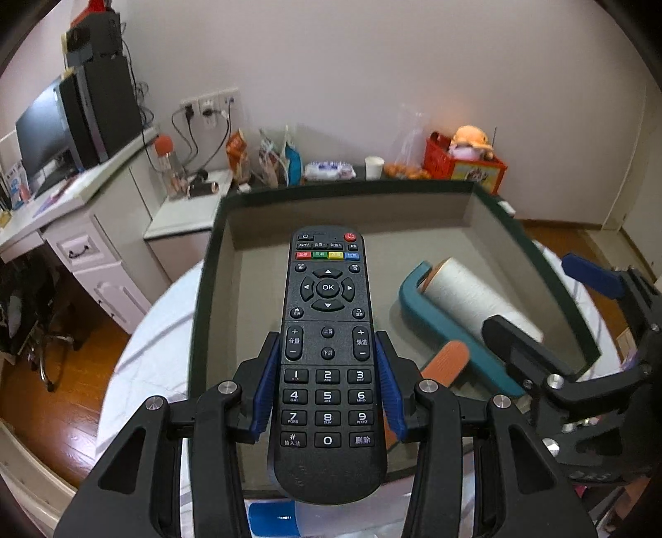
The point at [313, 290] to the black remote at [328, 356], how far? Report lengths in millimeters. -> Roughly 35 millimeters.
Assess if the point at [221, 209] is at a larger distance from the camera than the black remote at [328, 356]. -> Yes
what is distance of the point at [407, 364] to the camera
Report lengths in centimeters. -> Around 9.0 centimeters.
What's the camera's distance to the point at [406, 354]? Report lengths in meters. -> The point at [406, 354] sits about 0.173 meters away.
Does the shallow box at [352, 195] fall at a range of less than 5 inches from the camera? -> No
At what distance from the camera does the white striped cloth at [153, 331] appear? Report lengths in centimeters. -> 18.7 centimeters.
